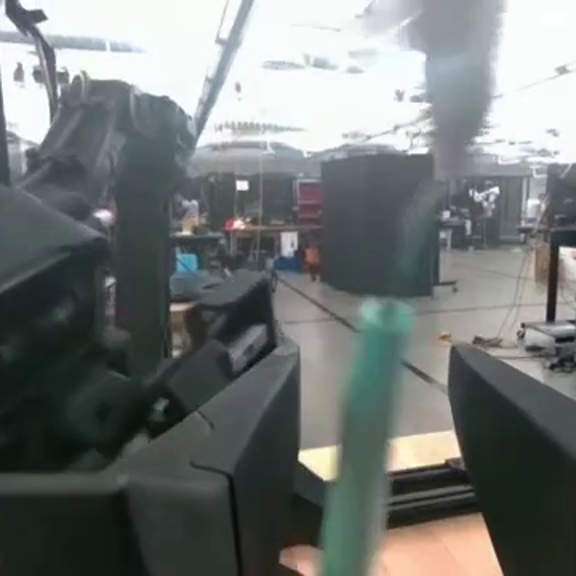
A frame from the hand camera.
The teal handle has a depth from the camera of 112 mm.
Going by the hand-eye camera, the hand must shift toward the teal handle down.
The left/right gap between the gripper fingers and the teal handle measures 5 mm left.
